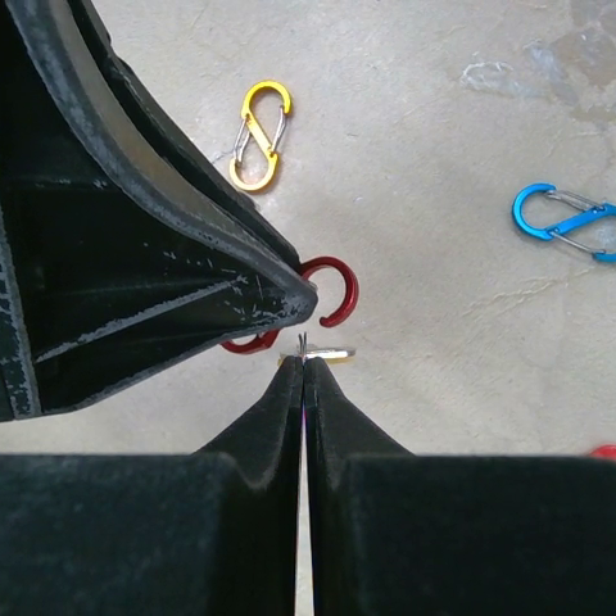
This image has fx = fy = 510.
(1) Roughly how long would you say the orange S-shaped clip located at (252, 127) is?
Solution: I'd put the orange S-shaped clip located at (252, 127) at 2.0 inches.
